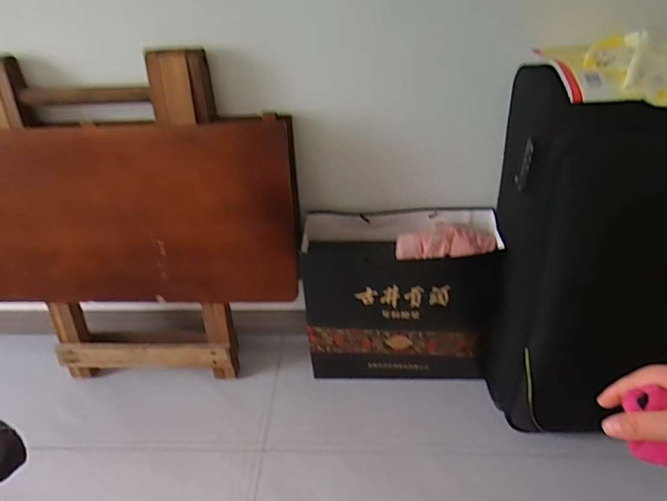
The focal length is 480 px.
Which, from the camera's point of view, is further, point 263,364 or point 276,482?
point 263,364

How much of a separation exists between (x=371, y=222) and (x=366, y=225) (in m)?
0.013

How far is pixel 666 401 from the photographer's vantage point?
387 mm

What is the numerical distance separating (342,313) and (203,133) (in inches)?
16.47

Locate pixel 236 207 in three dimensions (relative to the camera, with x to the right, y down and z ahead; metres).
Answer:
(-0.176, -0.078, 0.874)

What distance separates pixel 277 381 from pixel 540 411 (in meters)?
0.537

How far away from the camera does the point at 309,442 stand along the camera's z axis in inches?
36.08

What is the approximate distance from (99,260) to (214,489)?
1.573 ft

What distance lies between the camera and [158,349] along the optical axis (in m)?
1.033

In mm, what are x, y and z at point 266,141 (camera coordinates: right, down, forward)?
(-116, -189, 834)

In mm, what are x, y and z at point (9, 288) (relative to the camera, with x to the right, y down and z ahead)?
(-658, 76, 975)

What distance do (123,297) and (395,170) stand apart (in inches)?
24.72

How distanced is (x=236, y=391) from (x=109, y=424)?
0.265 metres

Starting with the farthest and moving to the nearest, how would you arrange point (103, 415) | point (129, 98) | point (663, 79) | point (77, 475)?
point (103, 415)
point (77, 475)
point (129, 98)
point (663, 79)

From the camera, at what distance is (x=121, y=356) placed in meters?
1.039

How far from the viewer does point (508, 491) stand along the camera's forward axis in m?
0.839

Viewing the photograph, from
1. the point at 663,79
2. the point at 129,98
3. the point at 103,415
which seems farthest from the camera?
the point at 103,415

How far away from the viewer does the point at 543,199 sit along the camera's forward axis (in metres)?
0.684

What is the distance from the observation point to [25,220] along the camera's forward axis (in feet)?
2.933

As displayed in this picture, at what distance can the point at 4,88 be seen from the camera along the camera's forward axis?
0.826 m

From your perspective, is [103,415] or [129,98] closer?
[129,98]

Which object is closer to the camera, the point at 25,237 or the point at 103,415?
the point at 25,237

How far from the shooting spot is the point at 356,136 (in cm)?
104.4
